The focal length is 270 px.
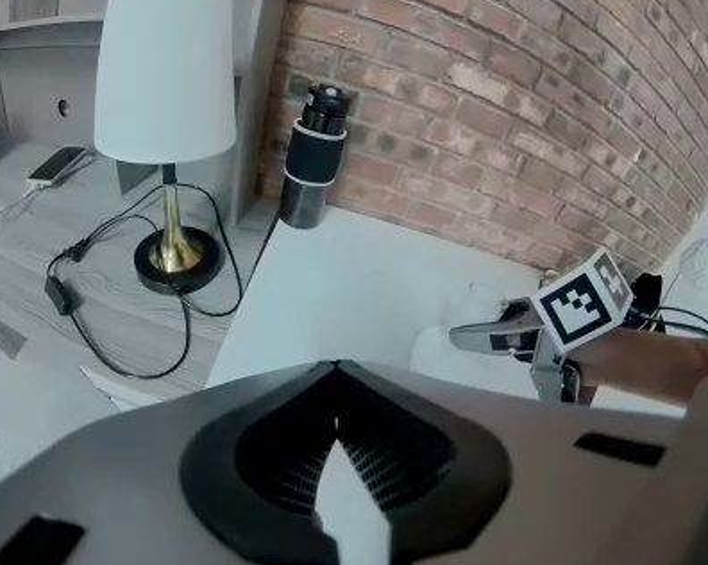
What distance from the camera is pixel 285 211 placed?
0.47m

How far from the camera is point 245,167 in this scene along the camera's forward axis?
41.8 centimetres

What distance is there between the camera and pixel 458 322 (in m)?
0.35

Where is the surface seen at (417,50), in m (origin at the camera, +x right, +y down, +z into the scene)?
(0.118, -0.391, 0.355)

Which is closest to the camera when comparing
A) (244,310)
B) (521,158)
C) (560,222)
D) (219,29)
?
(219,29)

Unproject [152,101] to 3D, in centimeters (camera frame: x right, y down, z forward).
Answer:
(-16.8, -14.5, 15.7)

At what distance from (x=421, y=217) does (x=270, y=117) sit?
0.39 meters

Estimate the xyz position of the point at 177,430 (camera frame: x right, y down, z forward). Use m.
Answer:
(-0.045, 0.041, 0.060)

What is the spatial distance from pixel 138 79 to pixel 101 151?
82 millimetres

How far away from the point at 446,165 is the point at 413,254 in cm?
19.9

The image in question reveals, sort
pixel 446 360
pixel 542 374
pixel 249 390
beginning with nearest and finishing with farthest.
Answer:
1. pixel 249 390
2. pixel 542 374
3. pixel 446 360

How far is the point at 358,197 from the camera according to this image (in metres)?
0.57

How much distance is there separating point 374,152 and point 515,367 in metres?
0.47

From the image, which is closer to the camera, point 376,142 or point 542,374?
point 542,374

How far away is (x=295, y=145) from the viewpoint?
1.238 ft

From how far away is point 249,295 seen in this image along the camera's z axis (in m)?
0.36

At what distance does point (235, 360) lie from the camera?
299 millimetres

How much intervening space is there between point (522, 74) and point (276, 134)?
0.50 metres

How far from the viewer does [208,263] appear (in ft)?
1.23

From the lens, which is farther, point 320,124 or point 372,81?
point 372,81

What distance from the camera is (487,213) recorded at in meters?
0.59

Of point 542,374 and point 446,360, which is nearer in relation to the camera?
point 542,374

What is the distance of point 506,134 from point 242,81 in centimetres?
49.9
